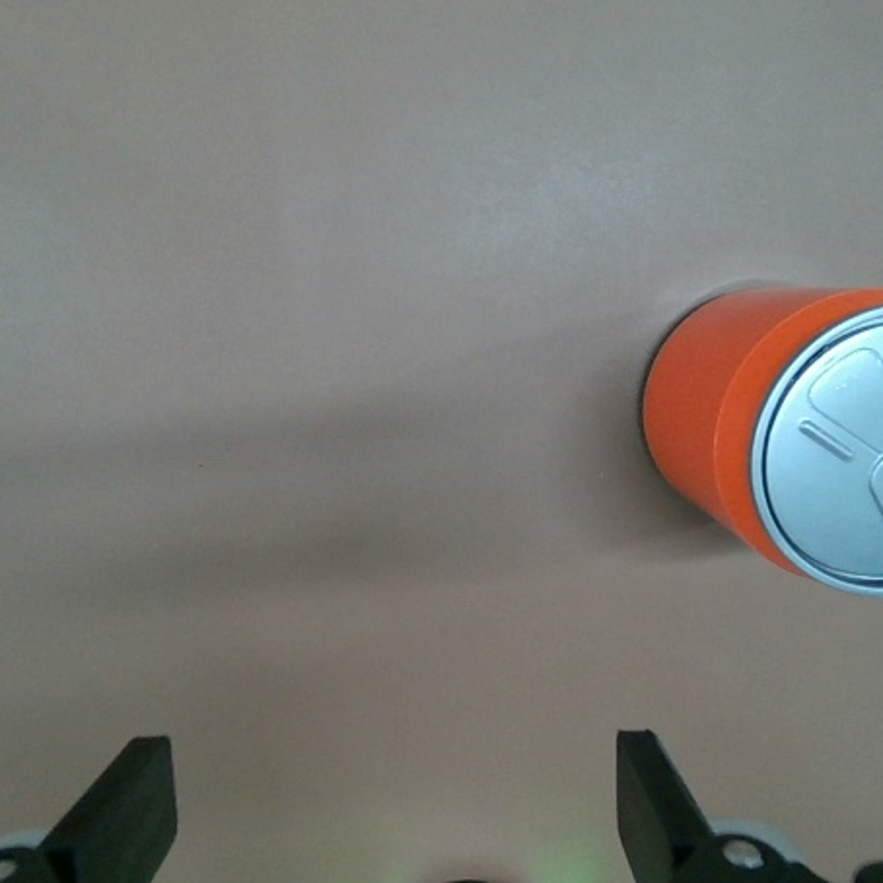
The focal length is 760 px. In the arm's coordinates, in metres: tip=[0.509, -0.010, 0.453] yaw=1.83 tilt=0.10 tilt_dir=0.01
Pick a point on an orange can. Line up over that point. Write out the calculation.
Orange can: pixel (858, 428)
Spot straight below the gripper: (441, 422)
Gap right in the image ≈ 0.227 m
Gap up in the image ≈ 0.027 m
Image right, in the arm's axes = (cos(yaw), sin(yaw)) = (cos(1.83), sin(1.83)) = (-0.256, 0.967)
Image up, in the arm's axes = (-sin(yaw), cos(yaw)) = (-0.967, -0.256)
Move = gap right × image right + gap up × image up = 0.227 × (-0.256, 0.967) + 0.027 × (-0.967, -0.256) = (-0.084, 0.213) m
New position = tip + move = (0.509, -0.010) + (-0.084, 0.213) = (0.425, 0.203) m
Length of the move = √((-0.084)² + 0.213²) = 0.229 m
Lined up to begin with (within 0.02 m)? 0.229 ≥ 0.02, so no
